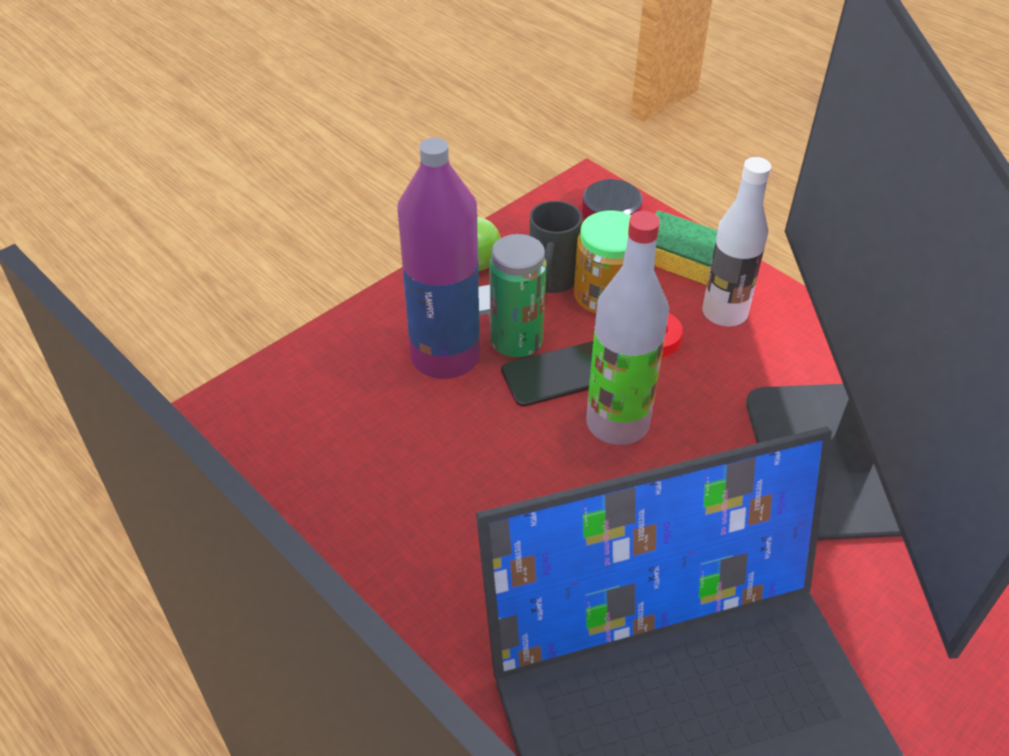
the jar located at (517,295) z distance from camera: 4 ft.
which farther the monitor vs the sponge located at (684,247): The sponge.
